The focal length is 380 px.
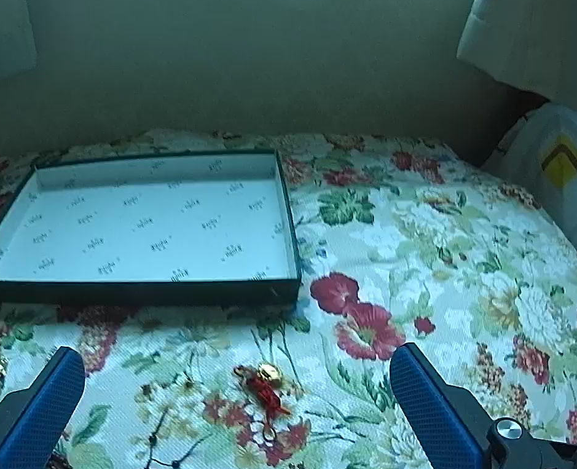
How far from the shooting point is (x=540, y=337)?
315mm

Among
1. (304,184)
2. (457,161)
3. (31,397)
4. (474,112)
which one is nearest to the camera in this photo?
(31,397)

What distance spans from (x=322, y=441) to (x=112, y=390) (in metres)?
0.164

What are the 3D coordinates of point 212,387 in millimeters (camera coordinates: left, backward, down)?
(55, -267, 117)

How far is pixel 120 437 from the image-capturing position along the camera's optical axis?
22.5cm

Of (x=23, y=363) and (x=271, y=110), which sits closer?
(x=23, y=363)

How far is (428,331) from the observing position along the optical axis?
12.55 inches

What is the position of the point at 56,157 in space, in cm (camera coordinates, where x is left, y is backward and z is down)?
(38.3, -53.5, -13.3)

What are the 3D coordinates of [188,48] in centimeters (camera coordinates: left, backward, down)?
(15.7, -55.6, -31.1)

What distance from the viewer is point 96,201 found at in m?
0.420

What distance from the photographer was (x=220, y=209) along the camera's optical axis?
0.422 meters

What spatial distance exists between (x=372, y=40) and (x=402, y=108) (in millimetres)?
152

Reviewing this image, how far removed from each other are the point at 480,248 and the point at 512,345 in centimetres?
13.3

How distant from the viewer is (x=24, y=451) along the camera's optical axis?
0.213ft

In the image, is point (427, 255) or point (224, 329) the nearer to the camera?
point (224, 329)

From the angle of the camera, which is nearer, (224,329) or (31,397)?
(31,397)

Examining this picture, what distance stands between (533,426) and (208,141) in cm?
54.9

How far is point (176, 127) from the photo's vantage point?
0.645 meters

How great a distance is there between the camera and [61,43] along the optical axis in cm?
49.0

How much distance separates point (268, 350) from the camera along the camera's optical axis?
0.297 metres

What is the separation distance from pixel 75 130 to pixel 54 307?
434 mm

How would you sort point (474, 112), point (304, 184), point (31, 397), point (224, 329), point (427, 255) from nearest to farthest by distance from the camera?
point (31, 397) < point (224, 329) < point (427, 255) < point (304, 184) < point (474, 112)

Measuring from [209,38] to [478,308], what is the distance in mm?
547
